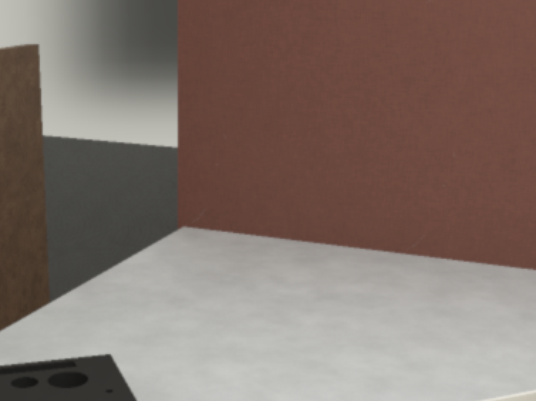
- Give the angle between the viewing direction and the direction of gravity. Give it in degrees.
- 76 deg
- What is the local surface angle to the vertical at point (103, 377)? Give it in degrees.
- 90 deg
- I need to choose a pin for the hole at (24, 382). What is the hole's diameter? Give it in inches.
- 1 inch
